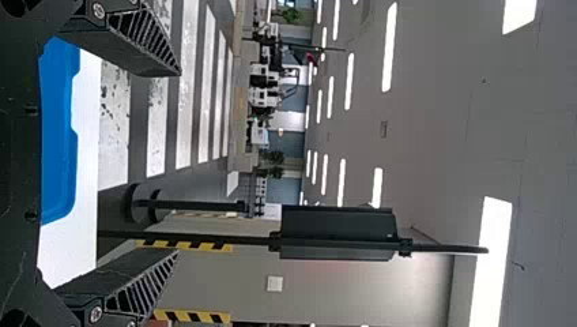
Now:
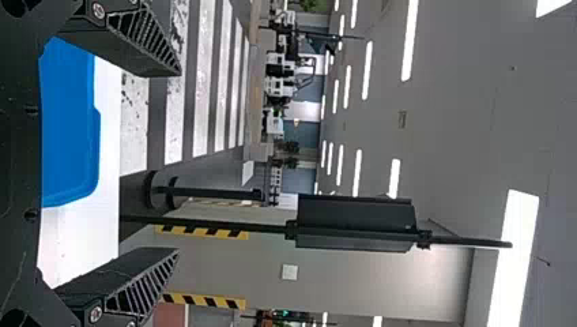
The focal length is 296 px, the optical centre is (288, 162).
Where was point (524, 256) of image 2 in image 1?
[501, 261]
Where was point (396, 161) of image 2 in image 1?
[379, 170]
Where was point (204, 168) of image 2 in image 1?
[188, 180]
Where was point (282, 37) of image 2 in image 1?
[265, 48]
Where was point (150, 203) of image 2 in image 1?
[131, 217]
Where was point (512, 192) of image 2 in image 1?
[487, 199]
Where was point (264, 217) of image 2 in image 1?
[248, 228]
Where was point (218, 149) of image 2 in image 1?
[202, 160]
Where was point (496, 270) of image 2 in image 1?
[475, 275]
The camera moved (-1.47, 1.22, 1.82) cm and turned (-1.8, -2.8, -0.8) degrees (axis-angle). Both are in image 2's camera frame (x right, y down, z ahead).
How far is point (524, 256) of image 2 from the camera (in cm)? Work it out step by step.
Same point in image 1: (501, 261)
Lens distortion: small
Corrected for the turn = (501, 261) rotated by (1.8, 2.8, 0.8) degrees = (520, 257)
Disparity in x = 520 − 524 = -4 px, too small to triangulate
Estimated depth ≈ 193.2 cm
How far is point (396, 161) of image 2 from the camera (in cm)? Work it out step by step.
Same point in image 1: (379, 170)
Lens distortion: small
Corrected for the turn = (379, 170) rotated by (1.8, 2.8, 0.8) degrees = (395, 162)
Disparity in x = 395 − 396 = -1 px, too small to triangulate
Estimated depth ≈ 450.2 cm
